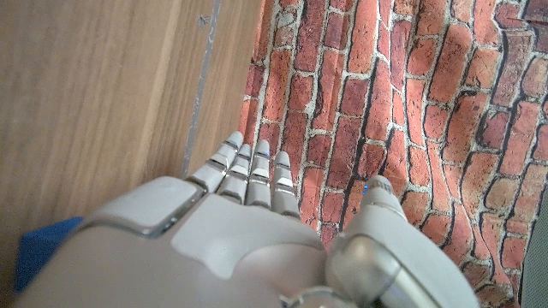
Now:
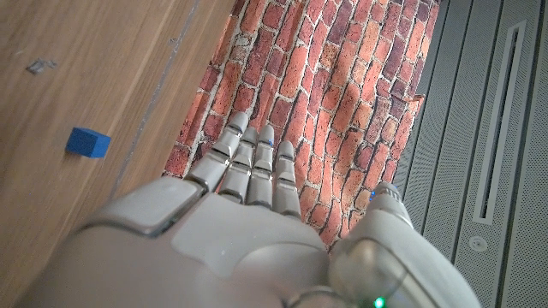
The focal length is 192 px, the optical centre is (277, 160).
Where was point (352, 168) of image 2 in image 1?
[474, 150]
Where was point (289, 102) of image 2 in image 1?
[365, 79]
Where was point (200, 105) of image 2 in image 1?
[250, 115]
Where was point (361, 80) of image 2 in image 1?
[469, 16]
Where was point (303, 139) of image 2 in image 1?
[393, 125]
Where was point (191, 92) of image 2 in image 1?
[237, 103]
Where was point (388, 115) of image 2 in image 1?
[531, 53]
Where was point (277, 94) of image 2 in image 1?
[345, 73]
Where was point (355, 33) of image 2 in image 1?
out of view
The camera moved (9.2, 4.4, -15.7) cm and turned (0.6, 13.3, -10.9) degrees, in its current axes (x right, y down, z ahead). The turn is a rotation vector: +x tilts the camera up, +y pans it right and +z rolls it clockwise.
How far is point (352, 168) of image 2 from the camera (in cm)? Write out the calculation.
Match in image 1: (474, 150)
Lens distortion: small
Without the rotation = (474, 150) rotated by (-0.6, -13.3, 10.9) degrees = (398, 181)
Parallax in x = 398 - 352 = 46 px
Pixels from centre = 398 - 277 = 121 px
Depth = (focal length × move right - pixels from centre × move ahead) / parallax = (192 × 9.2 - 121 × (-15.7)) / 46 = (1766.4 - (-1899.7)) / 46 = 3666.1 / 46 = 79.7 cm
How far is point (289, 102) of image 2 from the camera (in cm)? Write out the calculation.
Match in image 1: (365, 79)
Lens distortion: small, but non-square pixels can throw off triangulation
Depth by eye ≈ 68.4 cm
